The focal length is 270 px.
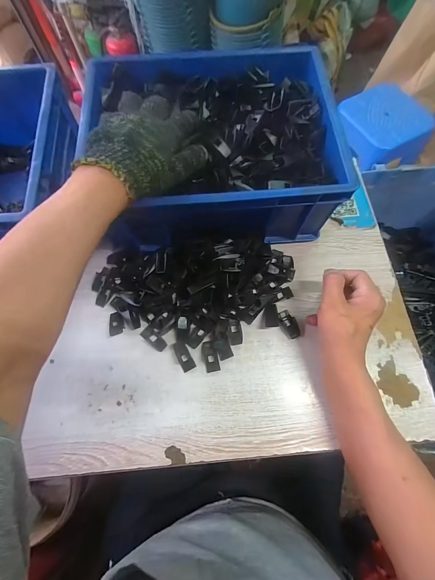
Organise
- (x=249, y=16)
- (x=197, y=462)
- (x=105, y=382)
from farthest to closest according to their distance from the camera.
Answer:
1. (x=249, y=16)
2. (x=105, y=382)
3. (x=197, y=462)

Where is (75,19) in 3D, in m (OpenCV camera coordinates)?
(-0.748, -1.421, 1.407)

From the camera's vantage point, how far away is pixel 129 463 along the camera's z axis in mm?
330

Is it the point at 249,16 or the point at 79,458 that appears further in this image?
the point at 249,16

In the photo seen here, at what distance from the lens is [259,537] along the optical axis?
1.027 feet

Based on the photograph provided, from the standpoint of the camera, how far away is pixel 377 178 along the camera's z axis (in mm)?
557

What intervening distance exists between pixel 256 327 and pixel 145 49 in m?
1.421

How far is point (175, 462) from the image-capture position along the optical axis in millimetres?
332

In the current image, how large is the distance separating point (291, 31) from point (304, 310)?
165.3 cm

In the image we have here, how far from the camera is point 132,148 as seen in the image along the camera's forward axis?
0.283m

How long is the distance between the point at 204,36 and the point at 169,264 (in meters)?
1.256

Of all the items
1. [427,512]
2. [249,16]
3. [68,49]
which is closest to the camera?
[427,512]

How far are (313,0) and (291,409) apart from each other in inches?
71.19

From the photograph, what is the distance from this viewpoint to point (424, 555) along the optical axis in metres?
0.248

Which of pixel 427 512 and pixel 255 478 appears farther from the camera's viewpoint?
pixel 255 478

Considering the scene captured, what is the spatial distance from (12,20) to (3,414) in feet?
7.403

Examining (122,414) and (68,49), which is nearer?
(122,414)

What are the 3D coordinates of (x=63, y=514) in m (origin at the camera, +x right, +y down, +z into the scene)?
(-0.414, 0.606, 0.720)

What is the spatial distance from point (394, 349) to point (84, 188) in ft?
1.411

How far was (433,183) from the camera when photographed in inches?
22.81

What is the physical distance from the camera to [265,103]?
40.2 centimetres

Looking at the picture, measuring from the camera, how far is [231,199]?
33.1cm

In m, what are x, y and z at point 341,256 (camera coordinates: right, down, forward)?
(0.195, -0.053, 0.420)
